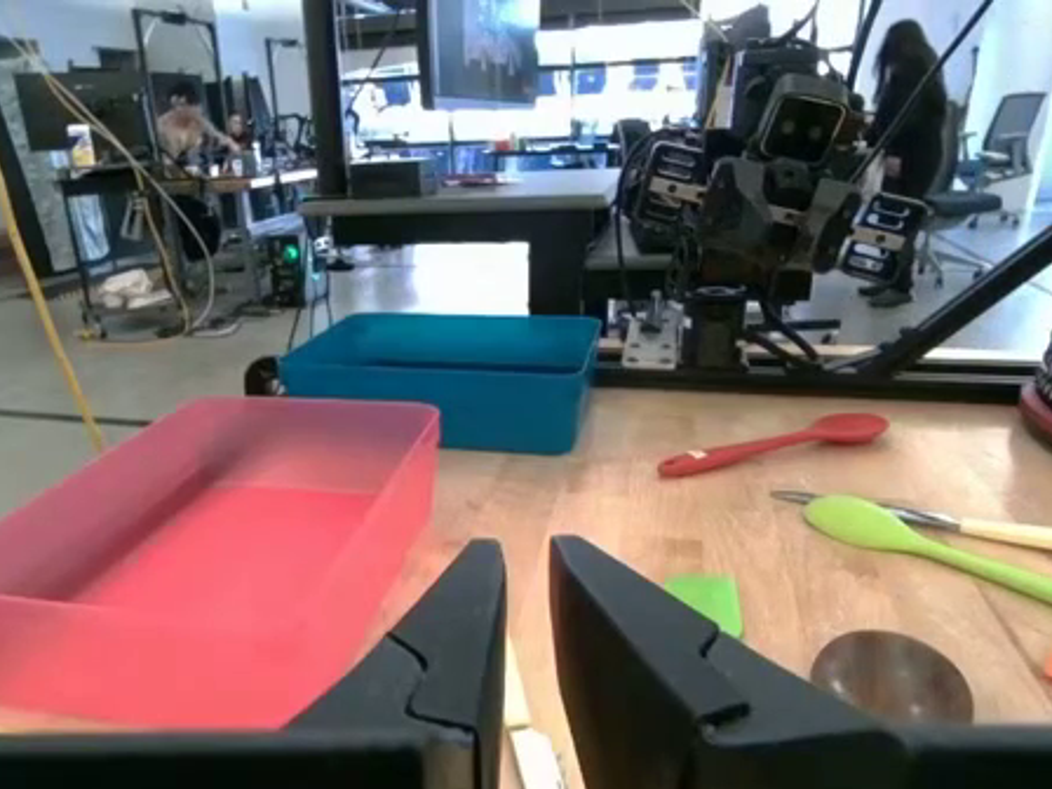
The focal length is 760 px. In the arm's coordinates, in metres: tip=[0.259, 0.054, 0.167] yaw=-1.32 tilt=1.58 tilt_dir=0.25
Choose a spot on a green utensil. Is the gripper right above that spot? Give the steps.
Green utensil: at (853, 520)
Where the gripper would land: below the picture
Offset right in the picture ≈ 0.231 m
Offset up in the picture ≈ 0.320 m
Picture right, in the arm's axes = (cos(yaw), sin(yaw)) = (cos(-1.32), sin(-1.32)) = (0.248, -0.969)
Picture up, in the arm's axes = (-sin(yaw), cos(yaw)) = (0.969, 0.248)
Move = offset right · picture right + offset up · picture up = 0.231 · (0.248, -0.969) + 0.320 · (0.969, 0.248) = (0.367, -0.144) m
Goal = tip + move = (0.259, 0.054) + (0.367, -0.144) = (0.626, -0.090) m
Distance to move = √(0.367² + (-0.144)²) = 0.394 m
Lined up (within 0.02 m)? 0.394 ≥ 0.02, so no
